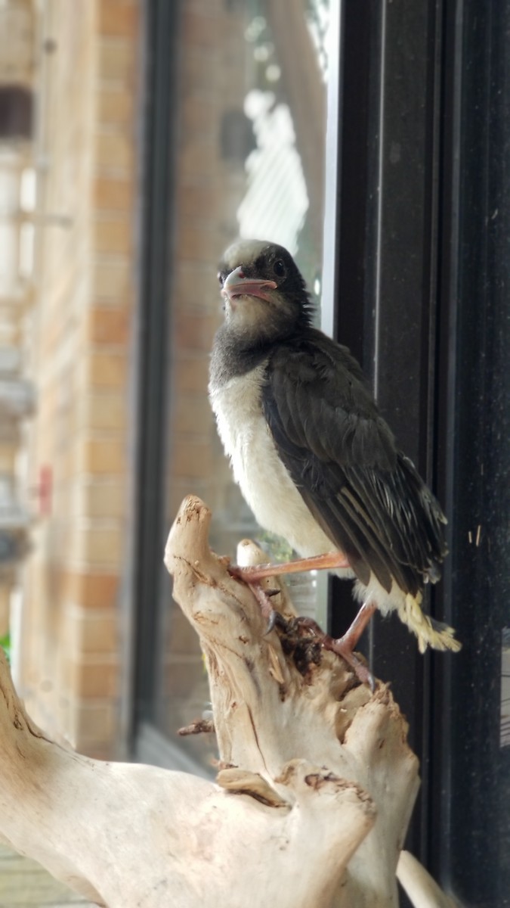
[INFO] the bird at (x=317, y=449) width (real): 6.0 cm
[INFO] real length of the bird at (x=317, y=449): 17.0 cm
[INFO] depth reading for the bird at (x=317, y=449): 58.9 cm
